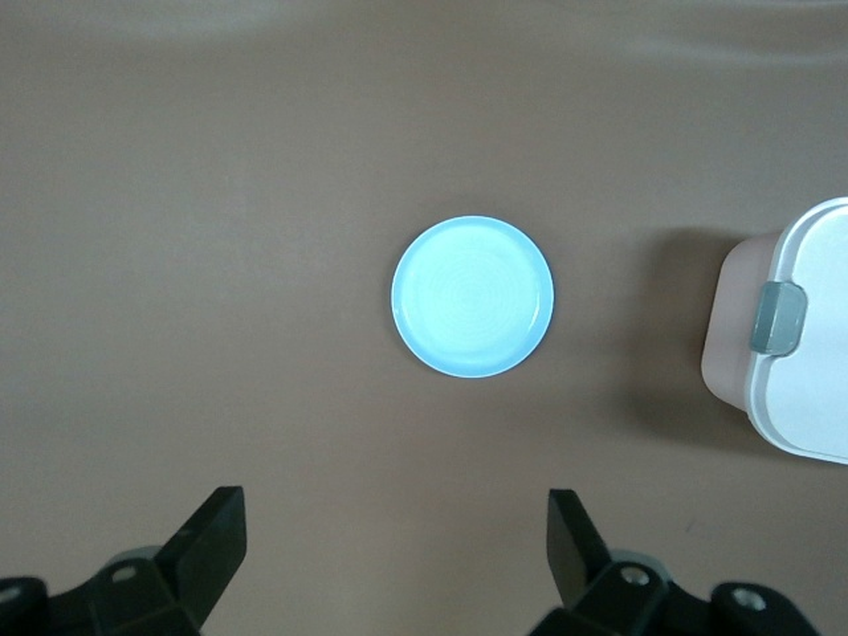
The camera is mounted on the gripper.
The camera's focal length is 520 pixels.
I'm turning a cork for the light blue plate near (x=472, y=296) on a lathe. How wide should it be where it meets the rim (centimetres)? 17.3
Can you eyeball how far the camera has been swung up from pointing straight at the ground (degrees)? 4
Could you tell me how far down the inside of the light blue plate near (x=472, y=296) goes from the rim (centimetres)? 1.2
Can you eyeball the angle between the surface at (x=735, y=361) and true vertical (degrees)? 14
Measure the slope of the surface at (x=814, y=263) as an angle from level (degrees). 2
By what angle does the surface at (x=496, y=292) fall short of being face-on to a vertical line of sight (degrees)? 2
